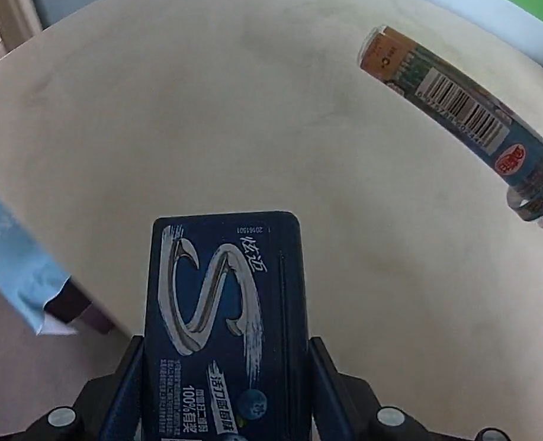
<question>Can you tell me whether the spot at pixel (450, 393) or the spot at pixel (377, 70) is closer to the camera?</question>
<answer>the spot at pixel (377, 70)</answer>
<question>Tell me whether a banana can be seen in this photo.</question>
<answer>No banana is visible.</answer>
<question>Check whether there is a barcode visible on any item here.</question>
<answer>Yes, there is.</answer>
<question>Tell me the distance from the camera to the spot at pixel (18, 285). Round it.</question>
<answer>50 cm</answer>
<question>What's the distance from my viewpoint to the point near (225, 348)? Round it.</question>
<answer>10 cm</answer>
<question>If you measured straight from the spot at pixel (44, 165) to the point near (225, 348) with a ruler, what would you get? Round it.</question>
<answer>26 cm</answer>
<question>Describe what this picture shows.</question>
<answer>A black gripper holds a dark blue package with a large silver design over a pale tabletop, where a tube-shaped item with a barcode also lies.</answer>
